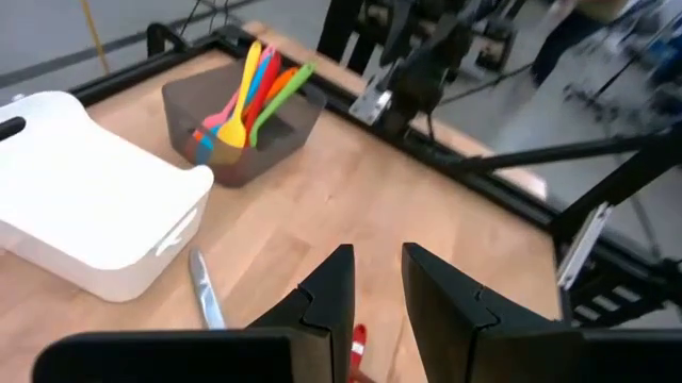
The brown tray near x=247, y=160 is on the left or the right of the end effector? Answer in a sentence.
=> I'd say left.
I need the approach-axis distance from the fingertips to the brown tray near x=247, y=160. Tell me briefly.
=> Roughly 12.2 inches ahead of the tips.
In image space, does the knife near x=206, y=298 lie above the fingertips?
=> No.
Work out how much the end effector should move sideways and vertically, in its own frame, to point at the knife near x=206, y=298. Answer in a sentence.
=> You'd move 5.8 inches left and 6.2 inches down.
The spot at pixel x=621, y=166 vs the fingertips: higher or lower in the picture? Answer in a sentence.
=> In the picture, the spot at pixel x=621, y=166 appears higher than the fingertips.
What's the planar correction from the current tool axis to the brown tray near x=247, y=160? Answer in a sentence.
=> Move 5.0 inches left and 1.8 inches down.
